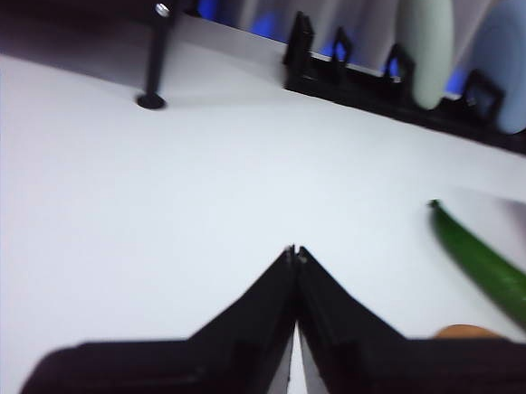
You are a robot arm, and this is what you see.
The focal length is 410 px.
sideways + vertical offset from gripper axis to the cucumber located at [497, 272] Right: 15.7 cm; down: 11.0 cm.
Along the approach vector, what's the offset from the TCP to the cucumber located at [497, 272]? 16.1 cm.
